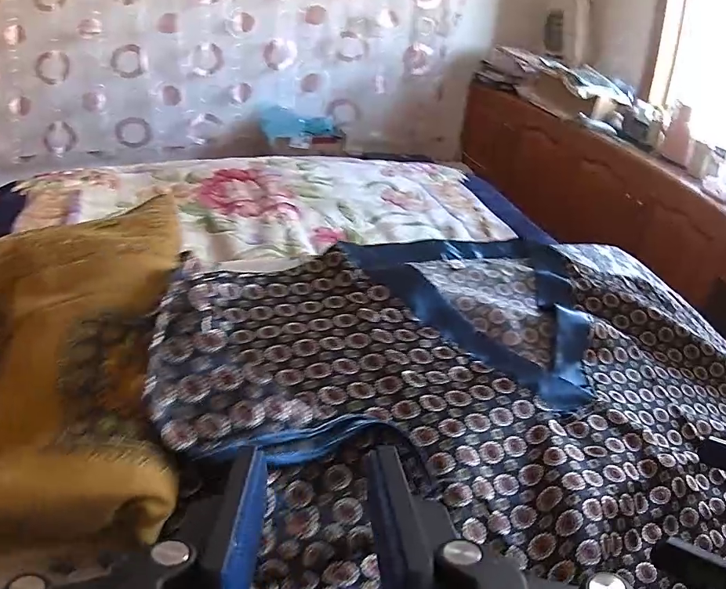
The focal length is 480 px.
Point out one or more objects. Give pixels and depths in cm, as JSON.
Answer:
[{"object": "ochre printed cloth", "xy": [43, 367], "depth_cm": 21.2}, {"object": "wooden cabinet", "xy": [678, 226], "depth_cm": 130.4}, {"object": "floral quilt", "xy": [294, 203], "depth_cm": 118.1}]

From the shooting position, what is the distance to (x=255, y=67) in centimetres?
186.5

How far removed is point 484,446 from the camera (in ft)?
0.935

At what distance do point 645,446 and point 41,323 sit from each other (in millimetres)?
412

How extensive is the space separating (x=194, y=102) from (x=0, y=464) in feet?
6.507

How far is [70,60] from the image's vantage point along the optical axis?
4.988 feet

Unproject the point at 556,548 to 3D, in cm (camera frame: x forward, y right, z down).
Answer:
(22.6, 11.1, 13.8)

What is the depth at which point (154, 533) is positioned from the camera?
0.186 meters

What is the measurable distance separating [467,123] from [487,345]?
2.200 meters

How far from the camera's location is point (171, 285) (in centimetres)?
28.9

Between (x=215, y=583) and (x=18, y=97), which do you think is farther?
(x=18, y=97)

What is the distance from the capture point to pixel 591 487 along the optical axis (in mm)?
257

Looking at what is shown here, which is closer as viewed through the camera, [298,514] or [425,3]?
[298,514]

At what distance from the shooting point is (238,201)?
115.4 centimetres

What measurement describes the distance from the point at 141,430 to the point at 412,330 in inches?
8.78

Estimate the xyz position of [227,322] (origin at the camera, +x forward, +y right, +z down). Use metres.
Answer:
(0.346, -0.100, 0.020)

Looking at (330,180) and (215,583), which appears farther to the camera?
(330,180)

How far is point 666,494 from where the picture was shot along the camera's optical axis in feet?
0.853
